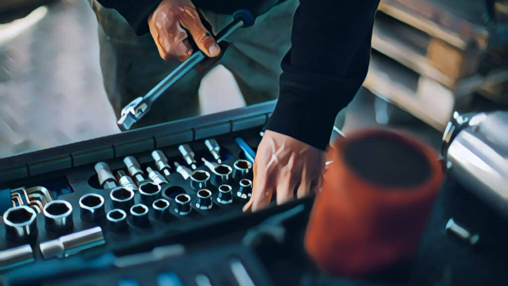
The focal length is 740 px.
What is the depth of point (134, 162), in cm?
90.2
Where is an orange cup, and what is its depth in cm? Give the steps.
Position in the image: (372, 202)
Opposite edges: (329, 272), (411, 138)
Size in the image = sqrt((411 - 329)**2 + (272 - 138)**2) = 157 px
True size ~ 11.9 cm
Depth = focal length * true size / size in the image = 740 * 11.9 / 157 = 56.1 cm
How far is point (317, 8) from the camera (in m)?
0.818
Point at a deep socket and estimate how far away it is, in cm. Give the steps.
Position in the image: (72, 243)
Opposite edges: (40, 251), (103, 234)
Size in the image = sqrt((103 - 40)**2 + (251 - 234)**2) = 65 px
True size ~ 6.6 cm
Depth = focal length * true size / size in the image = 740 * 6.6 / 65 = 75.1 cm
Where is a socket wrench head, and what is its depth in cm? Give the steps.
Position in the image: (20, 223)
Opposite edges: (20, 205), (21, 241)
Size in the image = sqrt((21 - 20)**2 + (241 - 205)**2) = 36 px
True size ~ 3.7 cm
Depth = focal length * true size / size in the image = 740 * 3.7 / 36 = 76.1 cm
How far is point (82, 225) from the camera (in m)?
0.799
